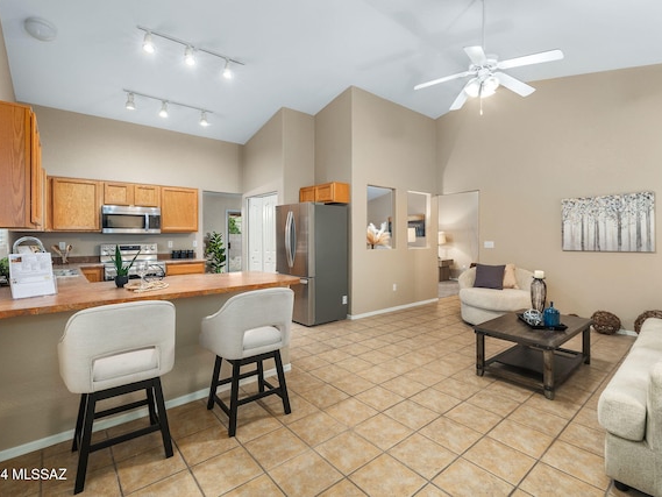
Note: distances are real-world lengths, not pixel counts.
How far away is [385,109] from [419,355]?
397 cm

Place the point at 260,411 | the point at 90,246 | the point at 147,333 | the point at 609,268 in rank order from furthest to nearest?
the point at 90,246 → the point at 609,268 → the point at 260,411 → the point at 147,333

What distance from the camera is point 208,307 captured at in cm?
273

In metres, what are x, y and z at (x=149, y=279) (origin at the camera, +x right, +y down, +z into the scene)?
(-1.46, 0.25, 2.72)

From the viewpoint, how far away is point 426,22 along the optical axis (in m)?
3.69

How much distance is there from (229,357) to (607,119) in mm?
5448

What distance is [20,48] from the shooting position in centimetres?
366

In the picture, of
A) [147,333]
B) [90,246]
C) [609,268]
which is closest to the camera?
[147,333]

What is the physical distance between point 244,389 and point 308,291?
6.73ft

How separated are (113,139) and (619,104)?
24.2 ft

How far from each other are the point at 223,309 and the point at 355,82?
4178mm

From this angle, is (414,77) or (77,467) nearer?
(77,467)

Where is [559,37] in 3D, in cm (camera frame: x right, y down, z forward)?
(259, -239, 374)

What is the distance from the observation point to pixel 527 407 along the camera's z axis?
8.33ft

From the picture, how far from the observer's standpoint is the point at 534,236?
5.07 metres

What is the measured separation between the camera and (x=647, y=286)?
4141 mm

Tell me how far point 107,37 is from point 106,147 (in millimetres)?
2262

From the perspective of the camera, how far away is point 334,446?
2.10 m

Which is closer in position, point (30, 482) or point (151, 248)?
point (30, 482)

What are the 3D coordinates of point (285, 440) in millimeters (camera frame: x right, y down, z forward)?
(-293, 1243, 2162)

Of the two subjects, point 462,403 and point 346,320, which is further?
point 346,320

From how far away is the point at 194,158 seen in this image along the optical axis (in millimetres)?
6267

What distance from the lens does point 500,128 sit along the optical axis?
5370mm
